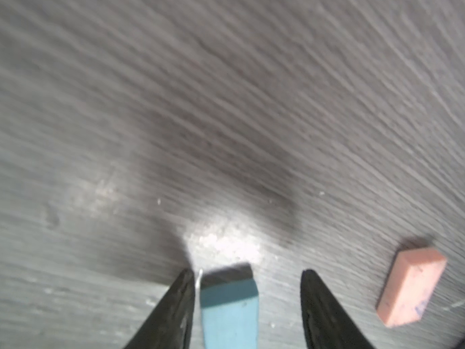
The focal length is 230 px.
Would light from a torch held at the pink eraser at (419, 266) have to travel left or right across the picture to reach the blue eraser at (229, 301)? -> left
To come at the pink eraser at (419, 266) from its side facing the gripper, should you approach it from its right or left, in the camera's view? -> left
